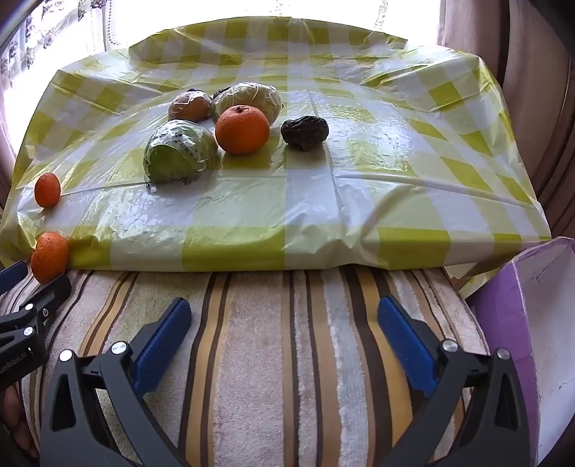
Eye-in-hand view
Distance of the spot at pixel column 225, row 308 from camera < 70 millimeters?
No

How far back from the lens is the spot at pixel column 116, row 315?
94 millimeters

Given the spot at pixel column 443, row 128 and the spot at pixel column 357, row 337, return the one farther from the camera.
The spot at pixel column 443, row 128

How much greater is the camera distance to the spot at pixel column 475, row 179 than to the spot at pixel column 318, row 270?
50 millimeters

